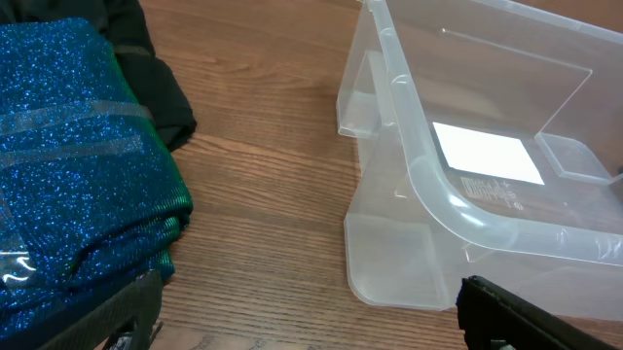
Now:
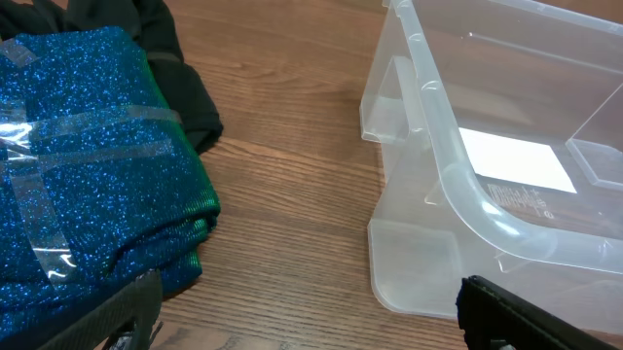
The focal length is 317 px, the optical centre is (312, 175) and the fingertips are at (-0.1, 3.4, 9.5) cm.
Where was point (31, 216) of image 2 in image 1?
out of view
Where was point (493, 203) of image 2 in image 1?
[458, 195]
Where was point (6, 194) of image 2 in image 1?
out of view
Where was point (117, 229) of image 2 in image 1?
[80, 230]
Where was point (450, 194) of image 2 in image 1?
[417, 187]
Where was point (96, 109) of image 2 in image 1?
[58, 104]
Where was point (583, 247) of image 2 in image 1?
[542, 235]
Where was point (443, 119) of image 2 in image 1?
[412, 112]
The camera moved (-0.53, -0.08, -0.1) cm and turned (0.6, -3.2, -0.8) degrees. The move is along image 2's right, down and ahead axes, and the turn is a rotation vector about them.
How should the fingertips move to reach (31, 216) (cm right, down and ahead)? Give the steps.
In image 1: out of view, so can't triangulate
Estimated depth ≈ 16.0 cm
Right of the camera ≈ -14.4 cm
Down from the camera ≈ 2.1 cm
From the fingertips = (right, down, depth) − fingertips = (-14.4, 2.1, 16.0) − (-0.1, 3.4, 9.5) = (-14.3, -1.3, 6.5) cm
Between the fingers? no
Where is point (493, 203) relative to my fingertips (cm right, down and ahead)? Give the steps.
In image 1: (458, 195)
Lens distortion: small
Without the rotation = (458, 195) rotated by (-0.6, 3.2, 0.8) degrees = (480, 201)
Shift in x = 480 − 493 = -13 px
Pixels from centre = 480 − 312 = 168 px
Depth = (focal length × move right − pixels from centre × move ahead) ÷ shift = (317 × (-0.53) − 168 × (-0.1)) ÷ (-13) = (-168.01 − (-16.8)) ÷ (-13) = -151.21 ÷ (-13) = 11.6 cm
Right of the camera = (x − centre x) × depth ÷ focal length = (493 − 312) × 11.6 ÷ 317 = 6.6 cm
Down from the camera = (y − centre y) × depth ÷ focal length = (203 − 175) × 11.6 ÷ 317 = 1.0 cm
From the fingertips = (right, down, depth) − fingertips = (6.6, 1.0, 11.6) − (-0.1, 3.4, 9.5) = (6.7, -2.4, 2.1) cm
Between the fingers? no
